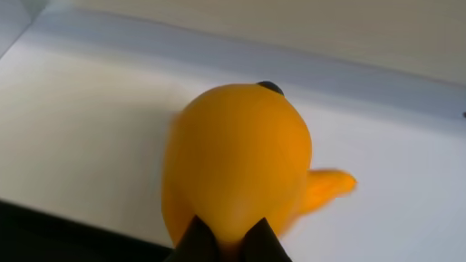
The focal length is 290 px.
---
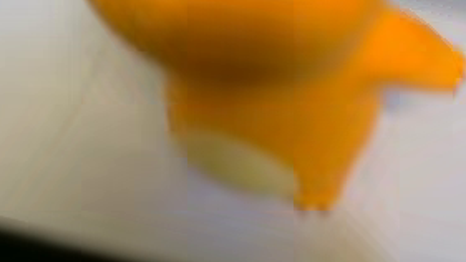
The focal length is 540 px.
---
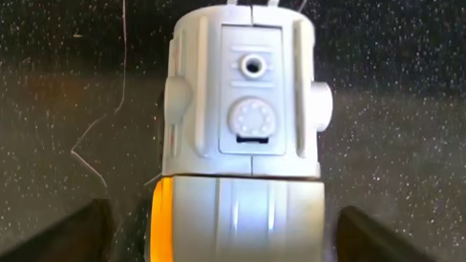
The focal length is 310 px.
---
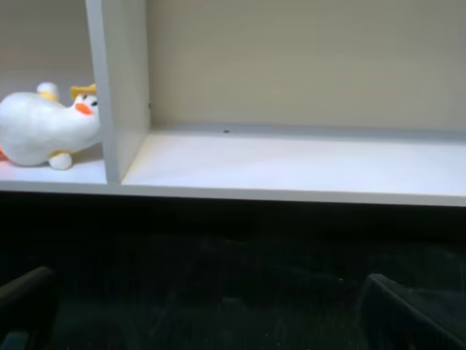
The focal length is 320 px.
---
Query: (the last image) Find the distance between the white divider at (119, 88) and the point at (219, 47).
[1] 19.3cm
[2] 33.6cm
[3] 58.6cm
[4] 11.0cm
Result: [1]
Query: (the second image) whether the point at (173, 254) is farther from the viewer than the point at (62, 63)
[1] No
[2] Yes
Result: [1]
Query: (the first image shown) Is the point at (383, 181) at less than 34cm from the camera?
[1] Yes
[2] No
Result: [1]
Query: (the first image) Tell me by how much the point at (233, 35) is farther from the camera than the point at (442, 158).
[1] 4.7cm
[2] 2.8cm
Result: [1]
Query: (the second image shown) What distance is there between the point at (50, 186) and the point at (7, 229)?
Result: 2.1cm
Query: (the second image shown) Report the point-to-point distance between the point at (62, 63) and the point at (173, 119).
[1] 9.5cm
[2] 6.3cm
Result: [1]
